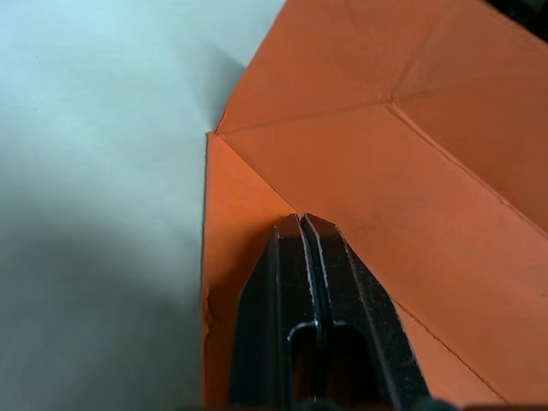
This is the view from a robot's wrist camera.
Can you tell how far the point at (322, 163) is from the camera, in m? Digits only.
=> 0.104
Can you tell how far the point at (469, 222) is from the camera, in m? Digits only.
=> 0.094
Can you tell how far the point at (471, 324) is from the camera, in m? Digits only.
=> 0.099
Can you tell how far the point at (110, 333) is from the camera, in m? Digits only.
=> 0.080
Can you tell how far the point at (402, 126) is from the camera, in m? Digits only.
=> 0.095
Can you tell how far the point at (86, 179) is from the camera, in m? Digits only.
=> 0.098
